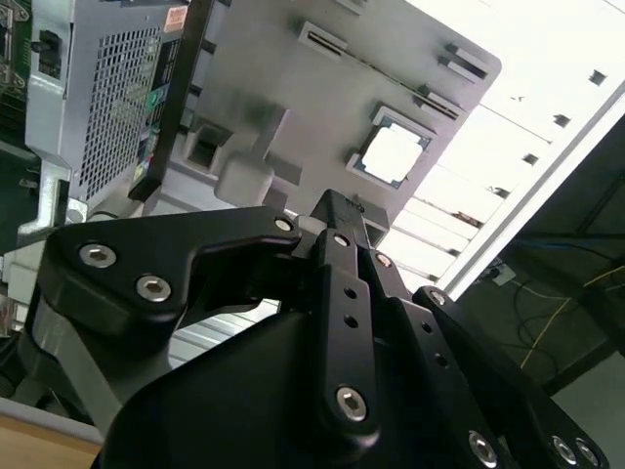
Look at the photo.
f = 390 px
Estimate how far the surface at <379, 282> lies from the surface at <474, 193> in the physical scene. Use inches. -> 12.1 in
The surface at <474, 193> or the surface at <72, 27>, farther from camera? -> the surface at <474, 193>
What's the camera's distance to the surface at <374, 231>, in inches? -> 14.6 in
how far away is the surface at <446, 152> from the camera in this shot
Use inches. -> 14.2 in
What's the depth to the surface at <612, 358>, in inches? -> 62.1 in
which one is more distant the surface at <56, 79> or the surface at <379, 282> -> the surface at <56, 79>
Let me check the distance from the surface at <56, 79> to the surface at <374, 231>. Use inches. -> 10.7 in
